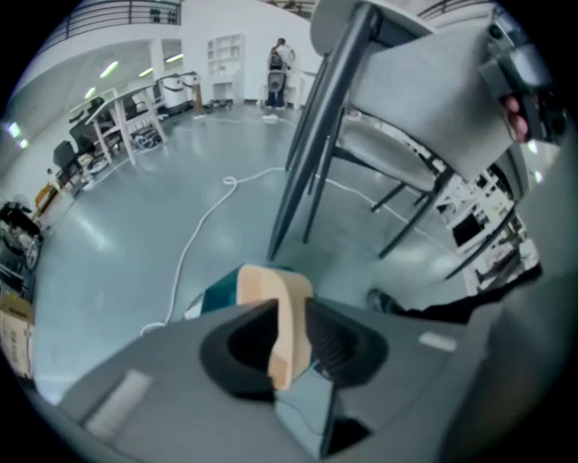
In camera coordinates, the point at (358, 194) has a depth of 34.3 in.
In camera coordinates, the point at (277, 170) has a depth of 35.2 in.
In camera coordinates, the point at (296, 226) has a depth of 26.0 in.
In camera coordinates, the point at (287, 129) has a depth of 57.5 in.
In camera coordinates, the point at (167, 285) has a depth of 16.5 in.
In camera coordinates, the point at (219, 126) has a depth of 55.6 in.
